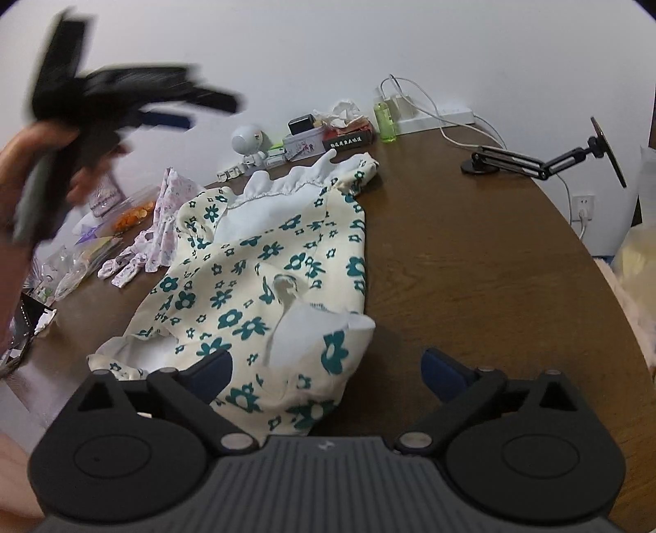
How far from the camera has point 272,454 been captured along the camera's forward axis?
5.0cm

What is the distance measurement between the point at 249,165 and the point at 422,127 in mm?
443

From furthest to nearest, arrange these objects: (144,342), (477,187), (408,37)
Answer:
(408,37), (477,187), (144,342)

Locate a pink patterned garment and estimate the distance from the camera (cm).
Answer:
(164, 209), 50.7 cm

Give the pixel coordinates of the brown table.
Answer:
(472, 263)

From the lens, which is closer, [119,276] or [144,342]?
[144,342]

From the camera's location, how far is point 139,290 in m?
0.45

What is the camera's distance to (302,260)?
1.067 feet

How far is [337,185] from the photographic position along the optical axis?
1.393 feet

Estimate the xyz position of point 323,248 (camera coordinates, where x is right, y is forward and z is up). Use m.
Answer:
(-0.006, 0.327, 0.033)

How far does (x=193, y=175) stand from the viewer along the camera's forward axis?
85.8cm

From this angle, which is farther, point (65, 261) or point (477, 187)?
point (65, 261)

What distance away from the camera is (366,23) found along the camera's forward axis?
497 mm

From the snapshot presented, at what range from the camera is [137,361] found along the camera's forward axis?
274 mm

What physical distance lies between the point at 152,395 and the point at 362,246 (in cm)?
26.6

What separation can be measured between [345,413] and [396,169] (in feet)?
1.28

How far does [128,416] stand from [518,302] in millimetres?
241

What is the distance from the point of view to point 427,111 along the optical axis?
0.59m

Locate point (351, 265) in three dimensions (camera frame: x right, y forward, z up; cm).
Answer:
(2.1, 28.7, 1.3)
